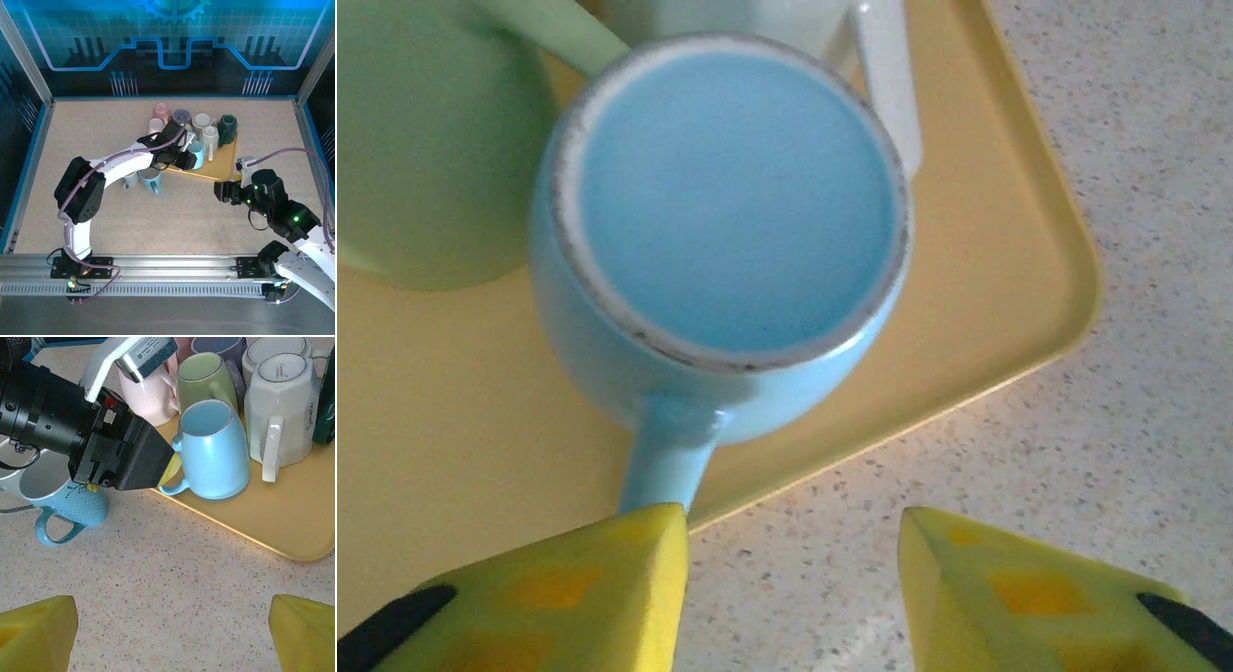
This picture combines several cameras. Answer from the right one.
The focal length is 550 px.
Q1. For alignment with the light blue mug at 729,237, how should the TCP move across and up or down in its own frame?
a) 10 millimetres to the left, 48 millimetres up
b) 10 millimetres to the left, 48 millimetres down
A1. a)

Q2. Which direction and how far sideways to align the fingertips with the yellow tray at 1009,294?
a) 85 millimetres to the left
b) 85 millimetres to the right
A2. b)

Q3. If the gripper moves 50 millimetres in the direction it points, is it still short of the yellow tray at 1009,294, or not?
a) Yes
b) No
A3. a)

